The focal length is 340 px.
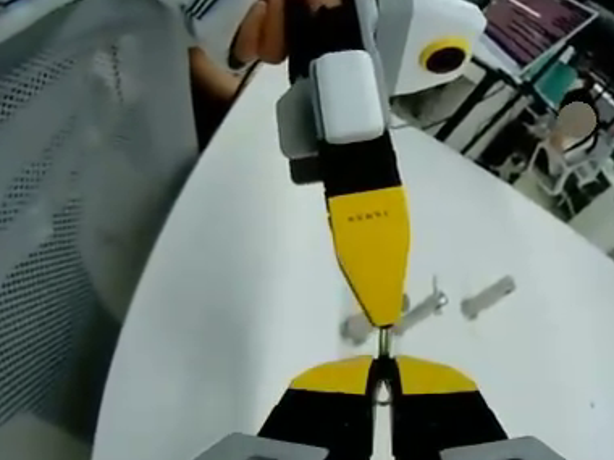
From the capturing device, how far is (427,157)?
0.524m

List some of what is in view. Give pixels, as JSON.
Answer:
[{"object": "thin cotter pin", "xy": [383, 339]}]

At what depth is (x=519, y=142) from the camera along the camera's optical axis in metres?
1.935

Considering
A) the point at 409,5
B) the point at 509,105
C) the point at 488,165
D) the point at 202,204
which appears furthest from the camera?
the point at 488,165

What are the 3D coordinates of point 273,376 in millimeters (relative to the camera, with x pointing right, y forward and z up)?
(-27, 226, -103)

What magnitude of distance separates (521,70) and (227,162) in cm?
58.8

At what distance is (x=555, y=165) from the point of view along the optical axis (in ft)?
5.863

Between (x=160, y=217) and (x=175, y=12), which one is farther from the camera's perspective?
(x=160, y=217)

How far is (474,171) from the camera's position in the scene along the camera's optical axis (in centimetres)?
58.6

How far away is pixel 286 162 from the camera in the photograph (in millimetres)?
367

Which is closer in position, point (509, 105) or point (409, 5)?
point (409, 5)

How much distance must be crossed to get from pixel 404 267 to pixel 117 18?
0.747ft

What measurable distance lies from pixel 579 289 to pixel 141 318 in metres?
0.728

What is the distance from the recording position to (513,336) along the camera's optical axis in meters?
0.355

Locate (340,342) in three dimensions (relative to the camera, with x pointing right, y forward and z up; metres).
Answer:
(0.024, 0.265, -0.091)

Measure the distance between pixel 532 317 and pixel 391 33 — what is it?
43.8cm

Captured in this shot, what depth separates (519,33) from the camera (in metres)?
0.559

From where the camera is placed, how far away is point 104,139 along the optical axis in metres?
0.202
